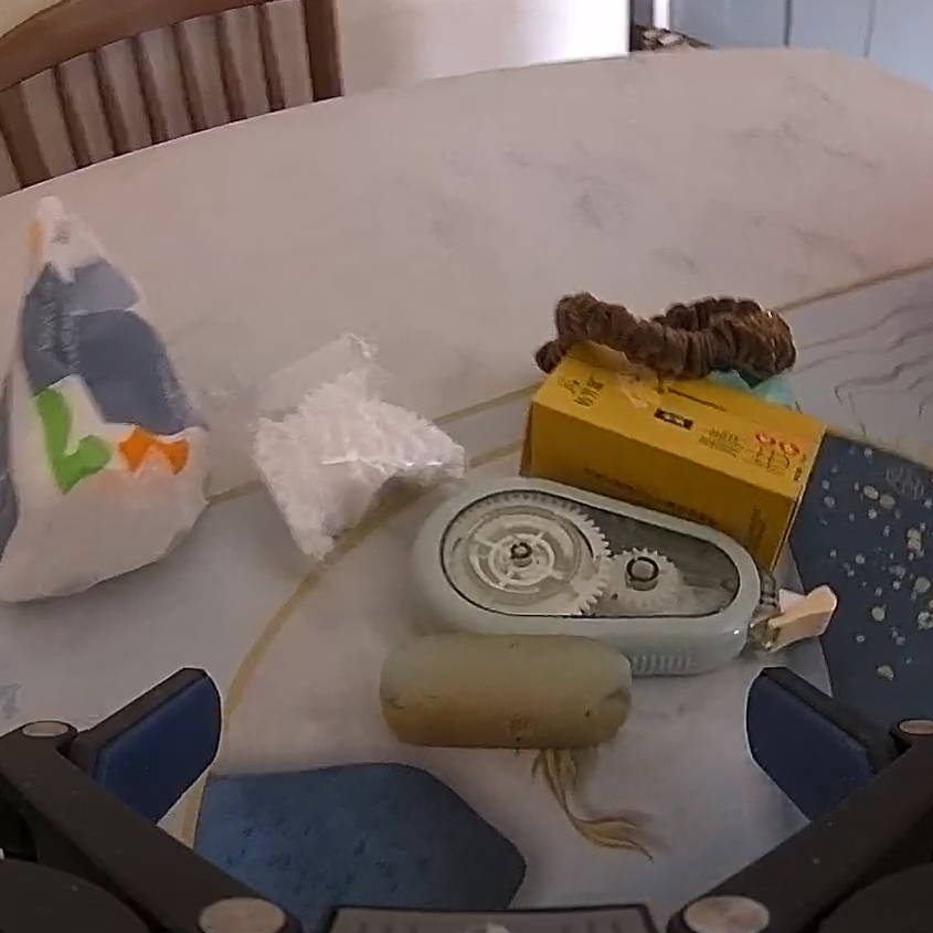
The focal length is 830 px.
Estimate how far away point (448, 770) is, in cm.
17.0
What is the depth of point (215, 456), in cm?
24.2
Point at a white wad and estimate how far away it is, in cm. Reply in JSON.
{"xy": [347, 462], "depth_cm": 20.6}
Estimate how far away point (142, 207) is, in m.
0.369
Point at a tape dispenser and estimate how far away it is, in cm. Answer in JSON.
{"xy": [587, 578], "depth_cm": 18.9}
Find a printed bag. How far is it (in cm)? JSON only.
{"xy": [86, 440], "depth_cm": 17.0}
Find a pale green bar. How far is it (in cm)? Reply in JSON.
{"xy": [504, 690], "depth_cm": 16.3}
